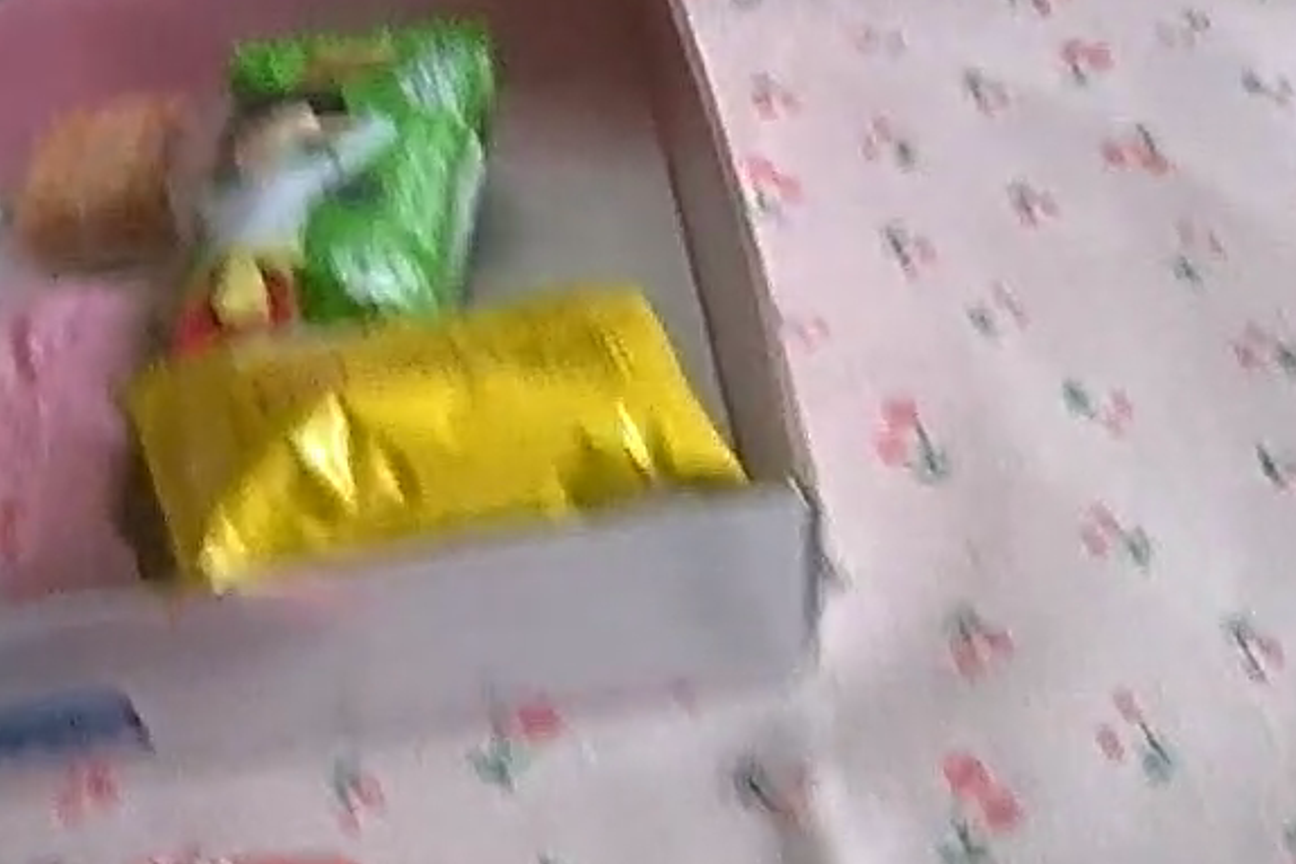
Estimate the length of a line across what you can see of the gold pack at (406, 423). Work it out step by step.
Real size ~ 8.8 cm
Endpoints: (135, 476), (687, 370)
Apparent size = sqrt((687 - 135)**2 + (476 - 370)**2) = 562 px
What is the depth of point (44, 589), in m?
0.278
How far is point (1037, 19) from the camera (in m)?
0.358
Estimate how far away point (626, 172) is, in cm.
34.8
